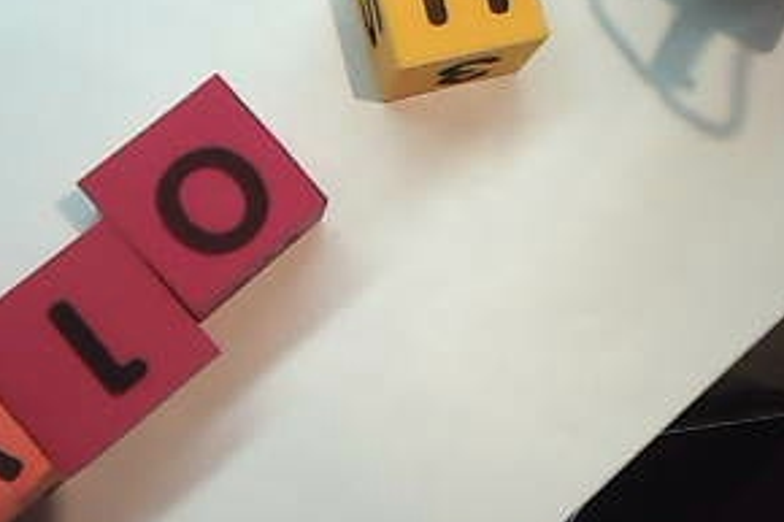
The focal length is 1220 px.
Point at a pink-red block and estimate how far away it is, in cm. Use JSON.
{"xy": [204, 193], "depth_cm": 35.7}
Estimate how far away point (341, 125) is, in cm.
42.2
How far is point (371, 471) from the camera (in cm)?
40.1
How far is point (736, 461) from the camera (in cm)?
116.0
